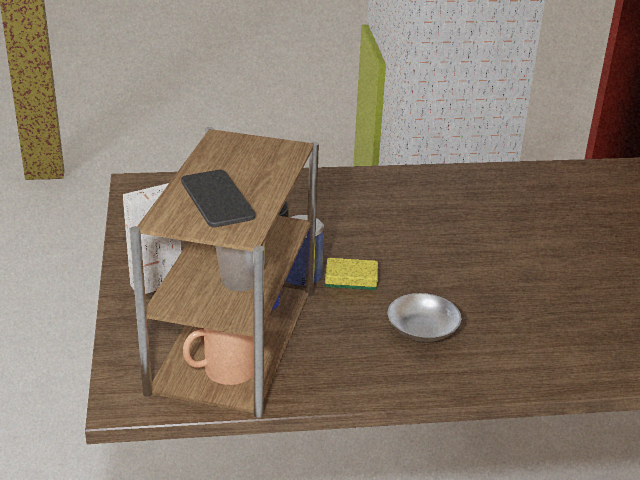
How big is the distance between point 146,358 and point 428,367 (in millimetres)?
452

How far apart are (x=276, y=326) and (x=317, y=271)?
15.3 centimetres

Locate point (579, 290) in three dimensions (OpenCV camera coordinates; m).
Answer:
(0.470, 0.091, 1.826)

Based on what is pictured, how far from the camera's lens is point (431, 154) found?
2.63 metres

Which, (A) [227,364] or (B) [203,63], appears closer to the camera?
(A) [227,364]

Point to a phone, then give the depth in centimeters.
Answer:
(217, 198), 145.4 centimeters

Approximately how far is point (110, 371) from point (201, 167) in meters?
0.36

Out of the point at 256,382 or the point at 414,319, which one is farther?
the point at 414,319

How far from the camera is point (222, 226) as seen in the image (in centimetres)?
140.6

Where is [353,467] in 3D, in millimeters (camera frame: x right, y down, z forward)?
(77, 526, 2330)

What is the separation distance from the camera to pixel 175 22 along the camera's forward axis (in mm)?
4673

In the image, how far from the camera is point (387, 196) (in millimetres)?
2088

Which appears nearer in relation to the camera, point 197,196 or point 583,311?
point 197,196

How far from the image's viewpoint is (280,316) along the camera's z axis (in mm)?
1720

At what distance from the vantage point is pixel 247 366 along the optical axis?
156.3 cm

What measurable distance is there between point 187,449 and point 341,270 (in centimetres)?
78.5

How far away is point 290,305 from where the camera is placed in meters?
1.75

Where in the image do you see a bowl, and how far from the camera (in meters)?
(424, 317), 1.735 meters

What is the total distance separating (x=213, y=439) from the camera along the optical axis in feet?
7.85
